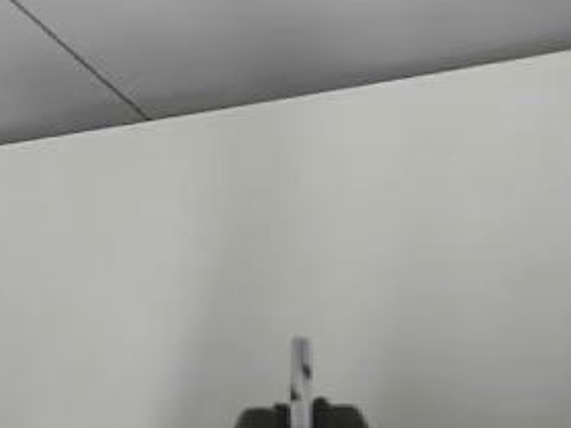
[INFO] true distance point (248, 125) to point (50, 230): 4in
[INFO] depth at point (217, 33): 19in
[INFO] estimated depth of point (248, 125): 18in
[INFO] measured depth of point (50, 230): 19in
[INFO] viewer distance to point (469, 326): 14in
